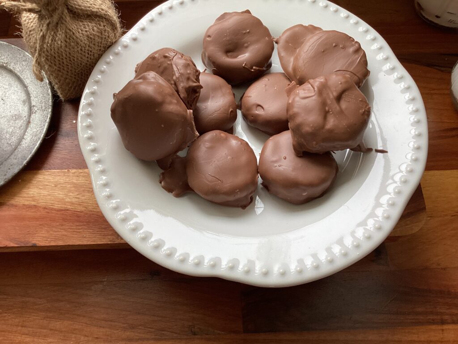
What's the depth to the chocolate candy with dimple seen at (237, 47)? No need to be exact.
About 441mm from the camera.
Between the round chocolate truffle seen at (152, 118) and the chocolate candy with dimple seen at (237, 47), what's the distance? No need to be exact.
It's about 94mm.
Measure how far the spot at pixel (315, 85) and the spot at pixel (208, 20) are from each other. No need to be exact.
roughly 118mm
